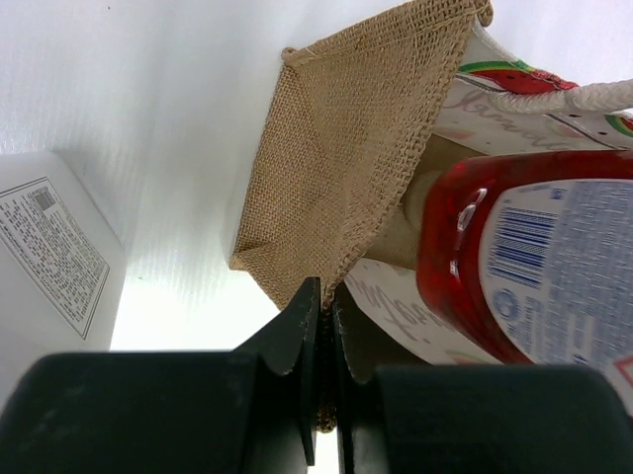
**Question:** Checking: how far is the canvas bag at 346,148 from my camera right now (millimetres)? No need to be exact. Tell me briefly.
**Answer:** Roughly 166 millimetres.

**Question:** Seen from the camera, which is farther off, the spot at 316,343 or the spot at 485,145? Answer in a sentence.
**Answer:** It's the spot at 485,145.

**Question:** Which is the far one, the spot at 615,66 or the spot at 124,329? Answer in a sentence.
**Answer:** The spot at 615,66 lies farther out.

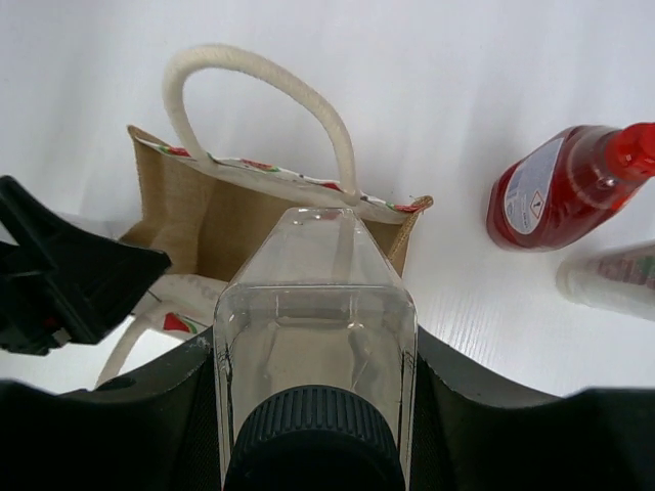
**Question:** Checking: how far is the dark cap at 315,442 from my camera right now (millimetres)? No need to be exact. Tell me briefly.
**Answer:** Roughly 72 millimetres.

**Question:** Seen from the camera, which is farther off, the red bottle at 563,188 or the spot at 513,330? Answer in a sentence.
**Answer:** It's the spot at 513,330.

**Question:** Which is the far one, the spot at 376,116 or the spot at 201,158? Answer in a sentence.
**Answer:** The spot at 376,116 lies farther out.

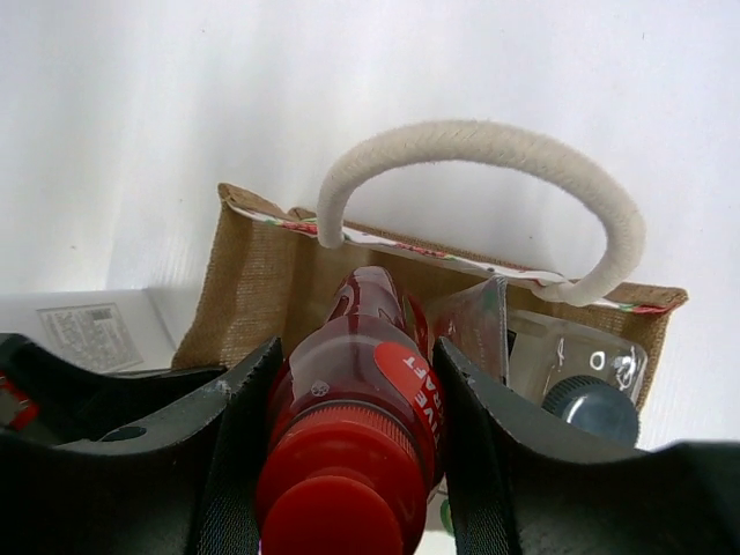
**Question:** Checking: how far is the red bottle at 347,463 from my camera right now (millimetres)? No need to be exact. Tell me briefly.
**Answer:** Roughly 74 millimetres.

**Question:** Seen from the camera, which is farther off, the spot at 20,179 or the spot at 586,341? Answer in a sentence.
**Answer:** It's the spot at 20,179.

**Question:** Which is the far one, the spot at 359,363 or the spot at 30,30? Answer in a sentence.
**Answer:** The spot at 30,30 lies farther out.

